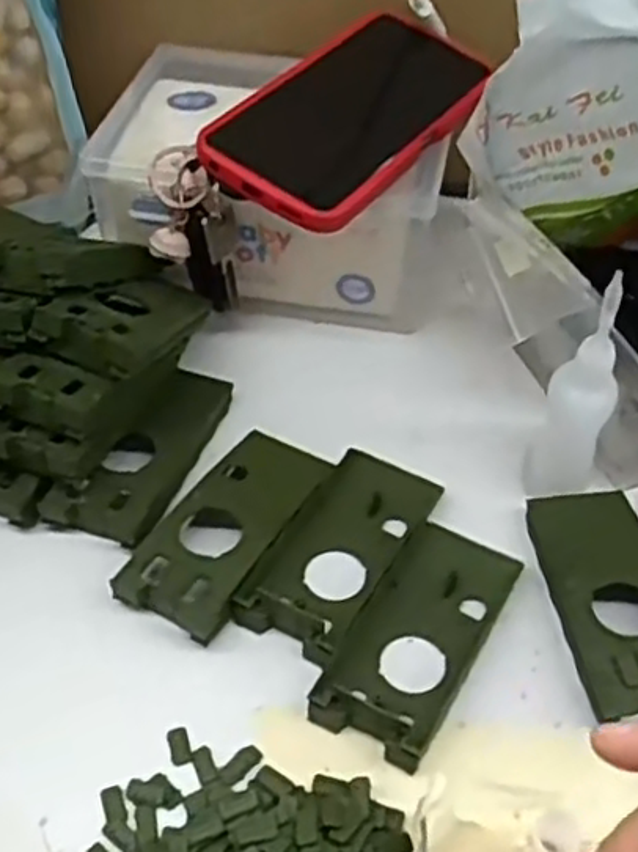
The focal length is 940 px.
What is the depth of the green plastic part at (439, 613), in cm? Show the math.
Edge pixels: (497, 551), (386, 760)
Real size ~ 9.4 cm
Size in pixels = sqrt((497 - 386)**2 + (760 - 551)**2) = 237 px
Distance = focal length * real size / size in pixels = 940 * 9.4 / 237 = 37.3 cm
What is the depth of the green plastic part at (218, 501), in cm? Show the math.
Edge pixels: (280, 441), (157, 615)
Real size ~ 9.1 cm
Size in pixels = sqrt((280 - 157)**2 + (615 - 441)**2) = 213 px
Distance = focal length * real size / size in pixels = 940 * 9.1 / 213 = 40.2 cm
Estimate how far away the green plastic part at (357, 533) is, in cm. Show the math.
Edge pixels: (379, 459), (259, 632)
Real size ~ 9.0 cm
Size in pixels = sqrt((379 - 259)**2 + (632 - 459)**2) = 211 px
Distance = focal length * real size / size in pixels = 940 * 9.0 / 211 = 40.1 cm
